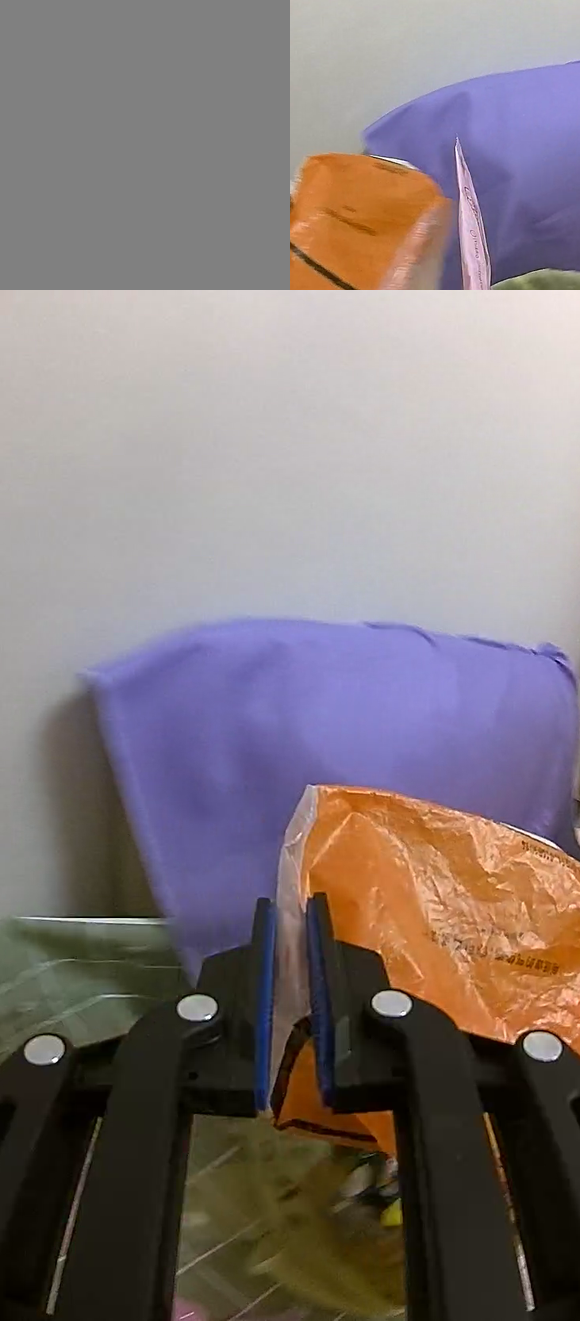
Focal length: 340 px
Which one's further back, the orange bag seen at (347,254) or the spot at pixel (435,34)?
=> The spot at pixel (435,34) is the farther one.
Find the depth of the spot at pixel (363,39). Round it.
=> Roughly 45 cm from the viewpoint.
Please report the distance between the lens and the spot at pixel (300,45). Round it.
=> 44 cm, roughly.
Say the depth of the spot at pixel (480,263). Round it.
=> About 11 cm from the camera.
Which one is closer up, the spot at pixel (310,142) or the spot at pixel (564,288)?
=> Looks like the spot at pixel (564,288).
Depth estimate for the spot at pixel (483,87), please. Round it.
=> The camera is 43 cm from the spot at pixel (483,87).
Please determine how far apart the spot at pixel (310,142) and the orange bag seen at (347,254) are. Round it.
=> Around 28 cm, point to point.
